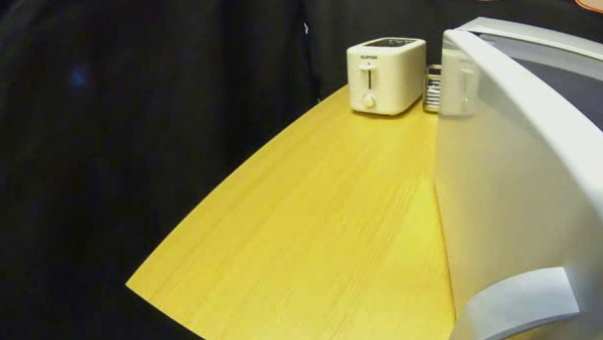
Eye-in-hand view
Operator: I want to know how far the point at <572, 44> is from the camera.
1) 0.24 m
2) 0.13 m
3) 0.46 m
Robot: 1
Operator: How much distance separates the camera from the point at <221, 318>?
1) 0.14 m
2) 0.29 m
3) 0.06 m
Robot: 2
Operator: How far does the point at <142, 78> sit from the point at <138, 136>?
1) 0.13 m
2) 0.08 m
3) 0.04 m
4) 0.06 m
Robot: 1
Operator: Tell me: the point at <279, 0> or the point at <138, 136>, which is nearer the camera?
1) the point at <138, 136>
2) the point at <279, 0>
Robot: 1
Operator: is the camera less than 1.2 m away from the point at <423, 64>
1) No
2) Yes
Robot: 2
Operator: dist the point at <257, 291> to the point at <423, 64>?
1) 0.61 m
2) 1.02 m
3) 1.72 m
Robot: 1
Operator: Find the real distance, not the image one, between the point at <279, 0> and the point at <221, 318>.
1) 0.81 m
2) 0.47 m
Robot: 1
